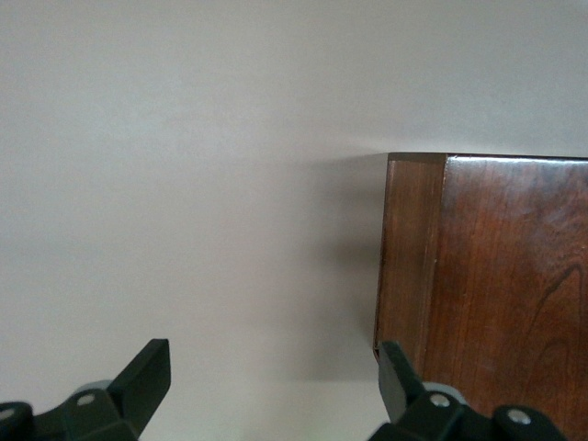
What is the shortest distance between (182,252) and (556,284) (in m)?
0.520

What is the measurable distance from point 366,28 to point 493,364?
490 mm

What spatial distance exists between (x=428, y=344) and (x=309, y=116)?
36.6 cm

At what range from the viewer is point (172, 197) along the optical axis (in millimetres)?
576

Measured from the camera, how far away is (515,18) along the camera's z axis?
0.537 m

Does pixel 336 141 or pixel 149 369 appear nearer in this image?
pixel 149 369

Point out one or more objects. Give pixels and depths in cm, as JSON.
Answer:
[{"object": "box", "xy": [495, 277], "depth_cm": 38.6}]

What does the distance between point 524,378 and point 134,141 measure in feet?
2.046

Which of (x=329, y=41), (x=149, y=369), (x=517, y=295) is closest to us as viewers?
(x=149, y=369)

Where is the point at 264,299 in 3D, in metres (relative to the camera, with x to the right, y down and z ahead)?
(-0.056, 0.130, 0.614)

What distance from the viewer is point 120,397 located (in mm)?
113

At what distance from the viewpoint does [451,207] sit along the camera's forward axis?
1.214 ft

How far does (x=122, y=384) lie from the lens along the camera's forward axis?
0.114 m

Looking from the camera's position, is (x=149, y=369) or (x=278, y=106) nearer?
(x=149, y=369)

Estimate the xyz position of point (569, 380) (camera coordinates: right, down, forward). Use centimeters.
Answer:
(31.9, 18.3, 41.5)

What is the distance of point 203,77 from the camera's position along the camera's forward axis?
54.2cm

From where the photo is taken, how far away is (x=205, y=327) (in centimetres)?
62.1

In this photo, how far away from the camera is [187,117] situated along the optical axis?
1.814ft
